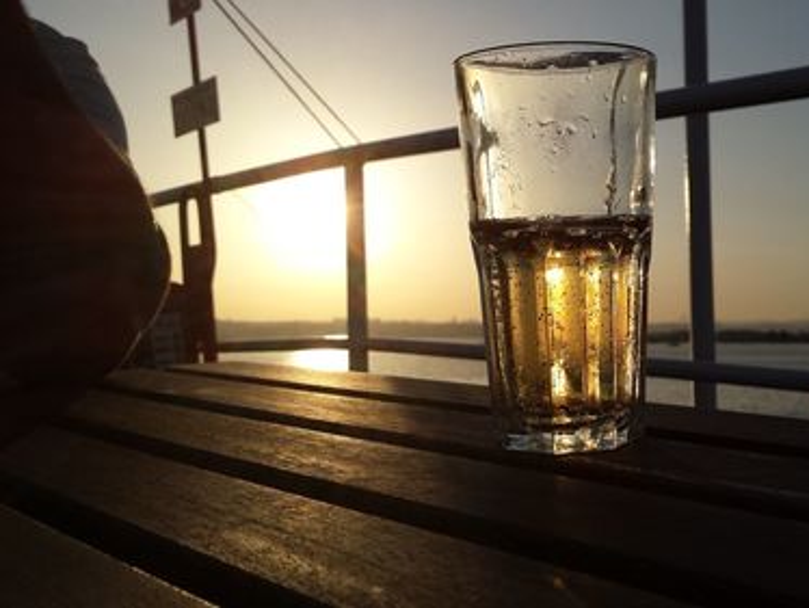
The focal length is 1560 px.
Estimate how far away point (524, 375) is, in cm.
59.6
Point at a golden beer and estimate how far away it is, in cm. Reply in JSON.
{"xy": [565, 325], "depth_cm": 59.4}
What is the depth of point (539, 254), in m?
0.598
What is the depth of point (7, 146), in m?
0.652
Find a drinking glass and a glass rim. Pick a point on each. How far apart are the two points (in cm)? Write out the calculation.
Drinking glass: at (563, 234), depth ≈ 59.4 cm
Glass rim: at (556, 50), depth ≈ 58.3 cm
Offset across the image ≈ 6.8 cm
Depth offset = 59.4 - 58.3 = 1.1 cm
Straight-line distance = √(offset across the image² + depth offset²) = √(6.8² + 1.1²) = 6.9 cm
